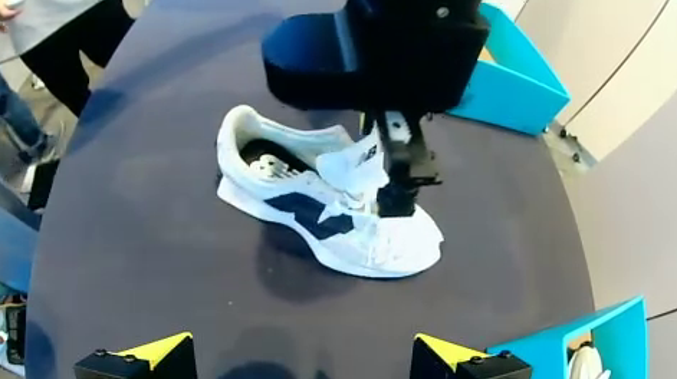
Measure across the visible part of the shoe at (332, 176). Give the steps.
Real size ≈ 15.1 cm
Edge pixels: (316, 259), (342, 128)
Size in pixels = √((342 − 316)² + (259 − 128)²) = 134 px
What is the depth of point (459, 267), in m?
0.38
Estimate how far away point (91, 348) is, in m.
0.29
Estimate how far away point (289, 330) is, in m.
0.33
